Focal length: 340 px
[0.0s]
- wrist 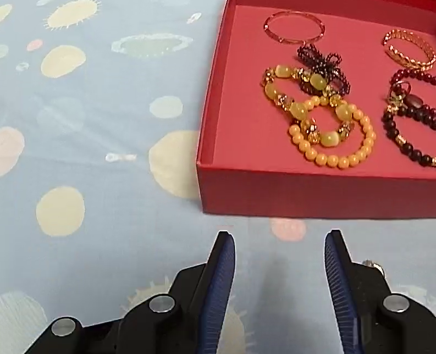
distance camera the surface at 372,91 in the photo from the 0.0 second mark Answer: About 25.0 centimeters.
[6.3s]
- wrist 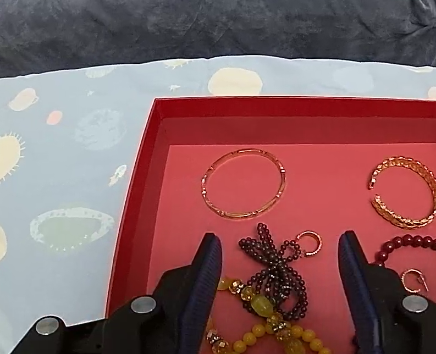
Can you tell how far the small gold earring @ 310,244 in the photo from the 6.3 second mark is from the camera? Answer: About 21.1 centimeters.
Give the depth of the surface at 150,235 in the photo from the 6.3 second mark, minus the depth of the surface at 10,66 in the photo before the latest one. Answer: -5.4 centimeters.
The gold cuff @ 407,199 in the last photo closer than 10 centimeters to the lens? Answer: No.
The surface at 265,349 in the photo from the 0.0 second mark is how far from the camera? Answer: About 15.2 centimeters.
